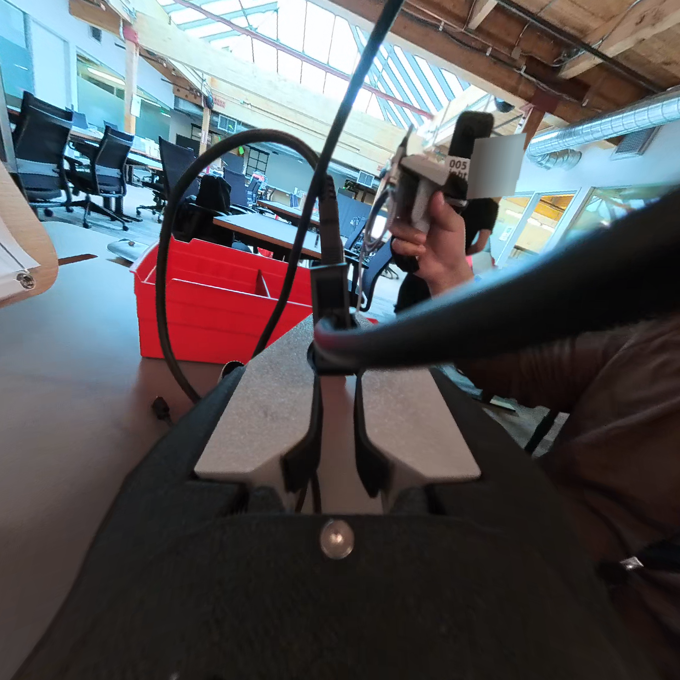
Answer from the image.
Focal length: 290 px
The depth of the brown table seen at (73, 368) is 0.28 m.
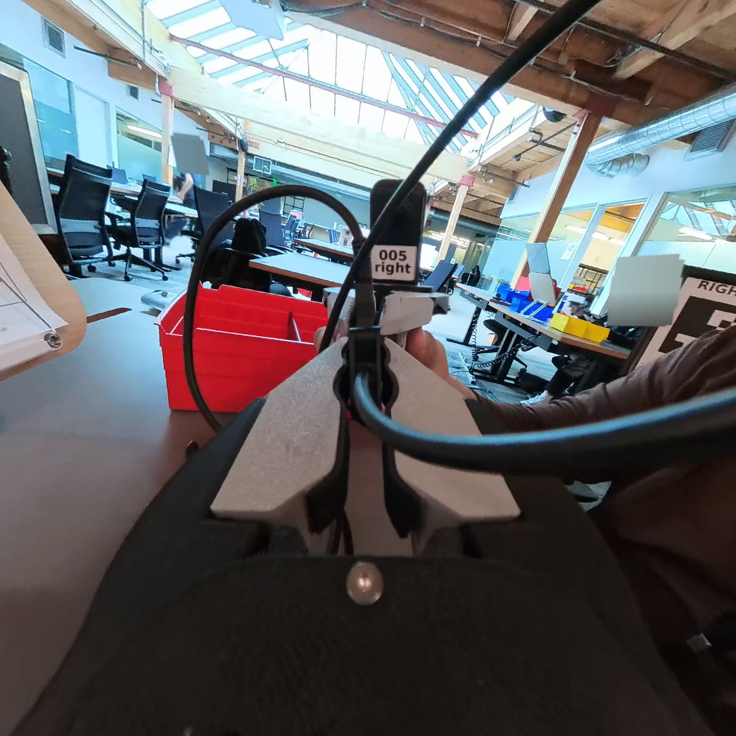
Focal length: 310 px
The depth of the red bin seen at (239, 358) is 0.32 m.
